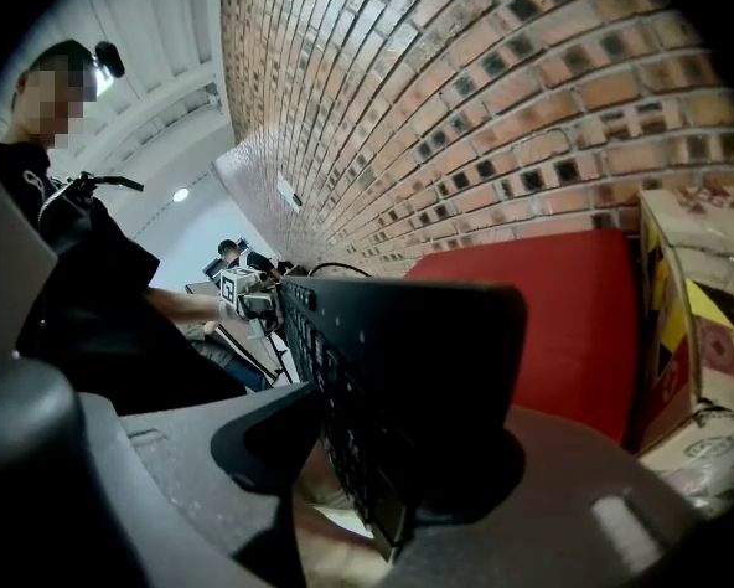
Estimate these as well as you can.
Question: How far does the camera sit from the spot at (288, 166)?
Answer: Around 104.2 centimeters.

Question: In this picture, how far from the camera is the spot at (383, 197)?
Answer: Around 68.5 centimeters.

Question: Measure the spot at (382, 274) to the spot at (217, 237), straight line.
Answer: Around 510.2 centimeters.

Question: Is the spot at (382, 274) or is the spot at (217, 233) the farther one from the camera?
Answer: The spot at (217, 233).

